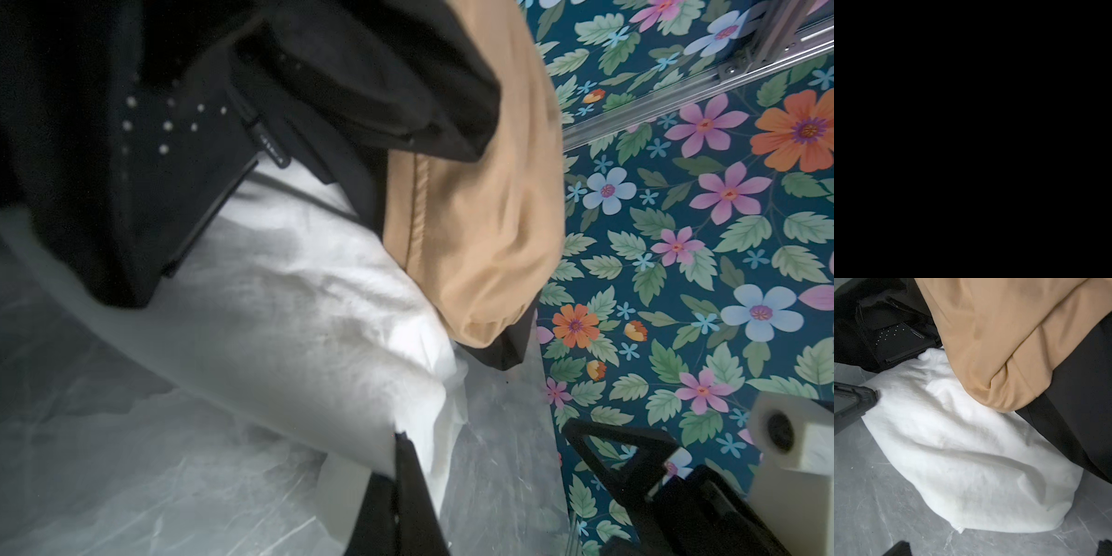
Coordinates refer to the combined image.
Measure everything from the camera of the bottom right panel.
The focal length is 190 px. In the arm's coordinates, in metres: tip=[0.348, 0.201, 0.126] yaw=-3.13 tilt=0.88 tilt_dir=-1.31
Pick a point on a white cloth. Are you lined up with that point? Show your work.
White cloth: at (968, 459)
Where the gripper would land if lowered straight down: (1030, 534)
Error right in the picture ~ -0.045 m
Error up in the picture ~ 0.062 m
Picture right, in the arm's axes = (cos(yaw), sin(yaw)) = (cos(-3.13), sin(-3.13)) = (-1.000, -0.012)
Picture up, in the arm's axes = (-sin(yaw), cos(yaw)) = (0.012, -1.000)
Move = error right * picture right + error up * picture up = -0.045 * (-1.000, -0.012) + 0.062 * (0.012, -1.000) = (0.046, -0.061) m
Goal = tip + move = (0.348, 0.201) + (0.046, -0.061) = (0.394, 0.140) m
Distance to move = sqrt(0.046**2 + (-0.061)**2) = 0.076 m
Lined up (within 0.02 m)? 0.076 >= 0.02, so no
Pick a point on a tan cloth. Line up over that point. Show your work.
Tan cloth: at (1013, 336)
Where the gripper would land if lowered straight down: (1030, 534)
Error right in the picture ~ 0.011 m, ignoring height (the point only appears left of the landing spot because of the viewpoint)
Error up in the picture ~ 0.125 m
Picture right, in the arm's axes = (cos(yaw), sin(yaw)) = (cos(-3.13), sin(-3.13)) = (-1.000, -0.012)
Picture up, in the arm's axes = (-sin(yaw), cos(yaw)) = (0.012, -1.000)
Move = error right * picture right + error up * picture up = 0.011 * (-1.000, -0.012) + 0.125 * (0.012, -1.000) = (-0.009, -0.125) m
Goal = tip + move = (0.348, 0.201) + (-0.009, -0.125) = (0.339, 0.076) m
Distance to move = sqrt((-0.009)**2 + (-0.125)**2) = 0.125 m
Lined up before moving (within 0.02 m)? 0.125 >= 0.02, so no
